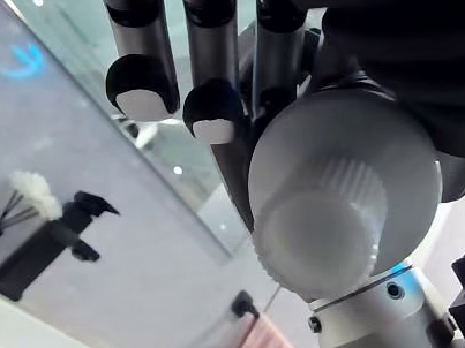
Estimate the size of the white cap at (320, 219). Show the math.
True size ≈ 3.5 cm
Endpoints: (304, 295), (334, 157)
Size in the image = √((334 - 304)² + (295 - 157)²) = 141 px
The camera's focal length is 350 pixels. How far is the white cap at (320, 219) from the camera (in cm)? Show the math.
Distance from the camera = focal length × true size / size in the image = 350 × 3.5 / 141 = 8.7 cm
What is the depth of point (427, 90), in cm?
6.5
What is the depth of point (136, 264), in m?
0.648
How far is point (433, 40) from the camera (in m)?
0.056
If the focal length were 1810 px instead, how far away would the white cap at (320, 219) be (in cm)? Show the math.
Distance from the camera = focal length × true size / size in the image = 1810 × 3.5 / 141 = 44.9 cm
